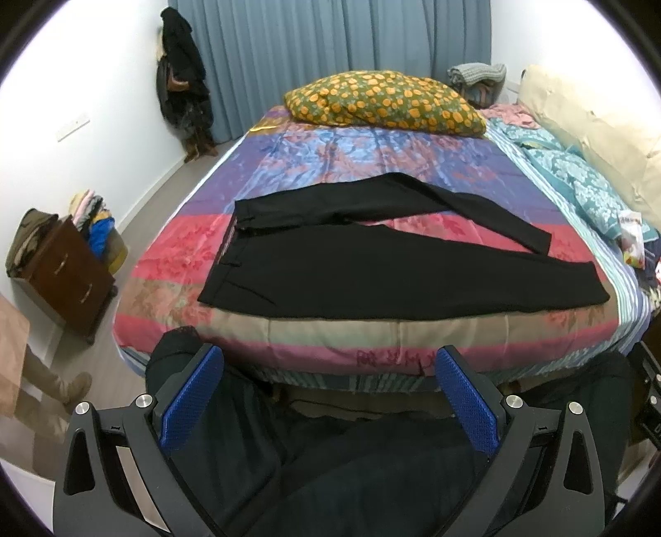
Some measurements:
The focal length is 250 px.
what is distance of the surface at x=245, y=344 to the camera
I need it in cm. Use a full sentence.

Measured from the camera, the surface at x=245, y=344 is 38.2 centimetres away.

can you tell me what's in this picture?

a bedroom seen from above a two-jawed gripper with blue pads, with black pants lying on a colorful bedspread, a patterned pillow, a curtain and some clothes around the room.

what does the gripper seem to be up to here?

it looks like it's about to fold a pair of black pants laid out on a bed.

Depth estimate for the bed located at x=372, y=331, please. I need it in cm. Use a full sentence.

The distance between the lens and the bed located at x=372, y=331 is 36.4 centimetres.

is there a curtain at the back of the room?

yes, a blue-grey one

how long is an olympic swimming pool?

50 meters

